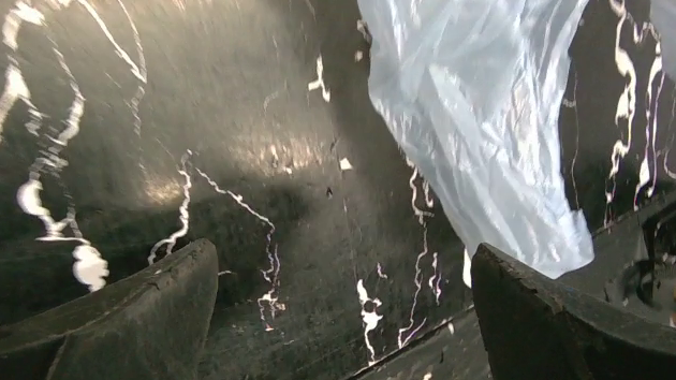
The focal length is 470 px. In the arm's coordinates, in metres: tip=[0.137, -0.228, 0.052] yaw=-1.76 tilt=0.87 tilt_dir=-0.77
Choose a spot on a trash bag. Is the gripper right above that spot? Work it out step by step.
Trash bag: pixel (473, 0)
Where the gripper would land: (290, 227)
Offset right in the picture: about 0.071 m
Offset up in the picture: about 0.088 m
Picture right, in the arm's axes = (cos(yaw), sin(yaw)) = (cos(-1.76), sin(-1.76)) = (-0.188, -0.982)
Picture up, in the arm's axes = (-sin(yaw), cos(yaw)) = (0.982, -0.188)
Move = offset right * picture right + offset up * picture up = 0.071 * (-0.188, -0.982) + 0.088 * (0.982, -0.188) = (0.073, -0.086) m
Target = tip + move = (0.137, -0.228) + (0.073, -0.086) = (0.210, -0.314) m
Length of the move = sqrt(0.073^2 + (-0.086)^2) = 0.113 m
Lined up (within 0.02 m)? 0.113 >= 0.02, so no
